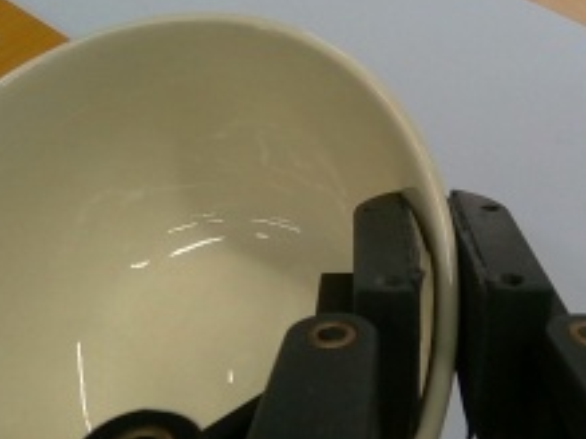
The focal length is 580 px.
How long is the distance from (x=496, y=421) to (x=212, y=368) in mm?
114

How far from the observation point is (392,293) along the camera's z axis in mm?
74

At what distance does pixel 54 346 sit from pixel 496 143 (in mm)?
207

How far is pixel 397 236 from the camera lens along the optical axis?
87 mm

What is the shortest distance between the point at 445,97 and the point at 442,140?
0.094ft

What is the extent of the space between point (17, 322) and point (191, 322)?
1.76 inches

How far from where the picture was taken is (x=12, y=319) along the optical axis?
0.161 metres

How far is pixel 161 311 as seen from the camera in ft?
0.591

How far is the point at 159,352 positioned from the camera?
6.98 inches

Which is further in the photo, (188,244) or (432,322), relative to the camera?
(188,244)

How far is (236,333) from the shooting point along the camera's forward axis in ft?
0.585

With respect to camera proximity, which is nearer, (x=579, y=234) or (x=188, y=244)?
(x=188, y=244)

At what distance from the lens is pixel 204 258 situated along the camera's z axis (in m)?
0.183

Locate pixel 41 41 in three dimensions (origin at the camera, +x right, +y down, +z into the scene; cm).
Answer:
(-12.3, -8.9, 30.7)

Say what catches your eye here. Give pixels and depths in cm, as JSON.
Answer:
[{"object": "cream bowl", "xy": [129, 290], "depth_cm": 18.0}]

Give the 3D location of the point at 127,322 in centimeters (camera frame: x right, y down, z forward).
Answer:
(-4.7, 3.0, 17.9)

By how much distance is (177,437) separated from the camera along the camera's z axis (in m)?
0.058
